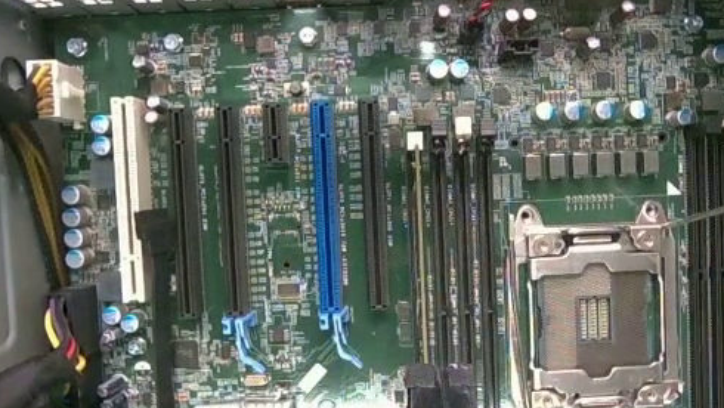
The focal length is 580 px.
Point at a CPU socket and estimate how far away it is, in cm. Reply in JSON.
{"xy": [599, 283], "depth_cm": 25.7}
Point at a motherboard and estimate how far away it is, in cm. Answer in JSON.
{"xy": [324, 198], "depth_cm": 25.0}
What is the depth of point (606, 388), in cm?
25.7
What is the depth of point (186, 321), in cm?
25.6
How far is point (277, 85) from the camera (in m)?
0.254
